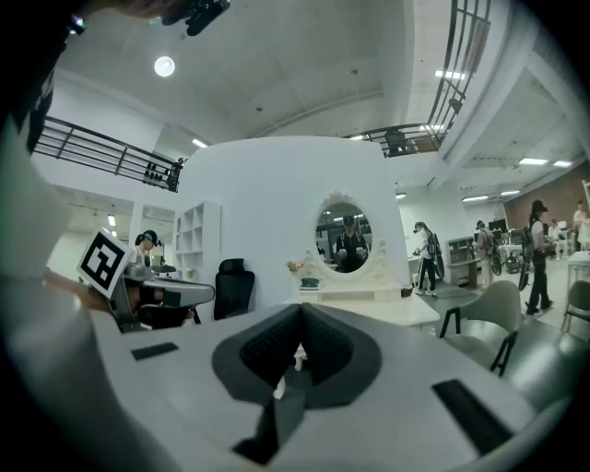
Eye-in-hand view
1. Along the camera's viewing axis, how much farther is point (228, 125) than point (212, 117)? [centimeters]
67
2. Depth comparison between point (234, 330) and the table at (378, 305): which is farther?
table at (378, 305)
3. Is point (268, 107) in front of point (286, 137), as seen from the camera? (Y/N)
N
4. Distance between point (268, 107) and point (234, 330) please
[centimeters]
617
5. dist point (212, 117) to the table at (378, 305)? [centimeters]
694
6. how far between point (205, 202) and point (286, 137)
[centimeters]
134
